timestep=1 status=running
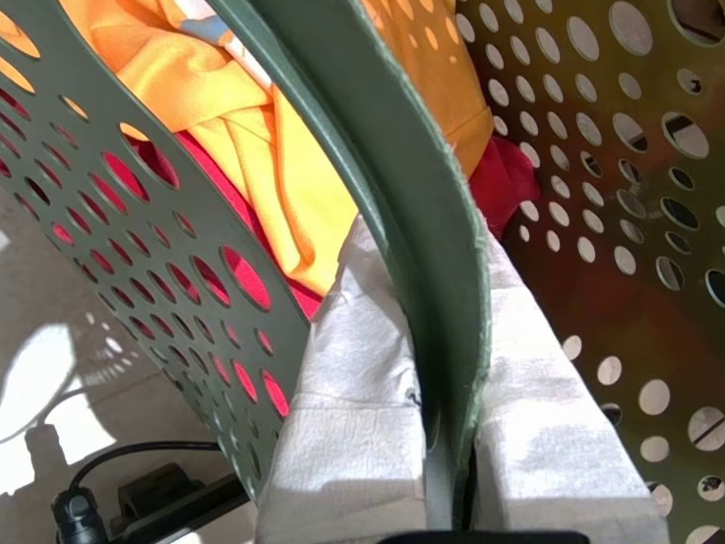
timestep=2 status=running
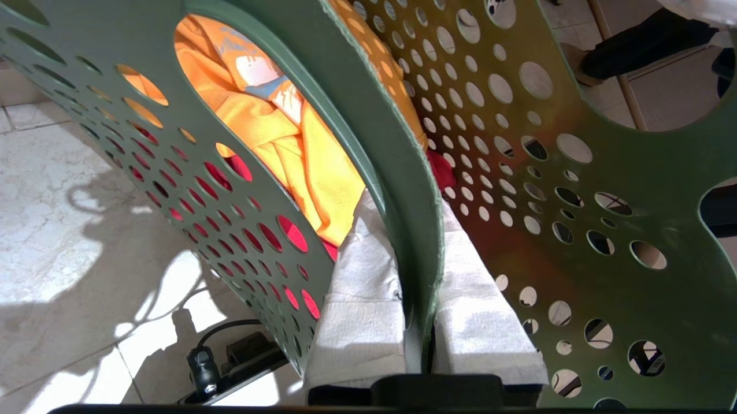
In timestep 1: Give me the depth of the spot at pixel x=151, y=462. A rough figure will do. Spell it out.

Fifty-nine centimetres

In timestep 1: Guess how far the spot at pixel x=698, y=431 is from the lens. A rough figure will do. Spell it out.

Twenty-one centimetres

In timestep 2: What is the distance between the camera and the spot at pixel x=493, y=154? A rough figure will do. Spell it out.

Twenty-three centimetres

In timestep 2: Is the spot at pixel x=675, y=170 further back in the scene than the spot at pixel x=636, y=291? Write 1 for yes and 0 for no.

0

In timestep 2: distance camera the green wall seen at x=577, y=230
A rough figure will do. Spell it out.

Nineteen centimetres

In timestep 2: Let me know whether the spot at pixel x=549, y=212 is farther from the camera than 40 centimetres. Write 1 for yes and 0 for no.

0

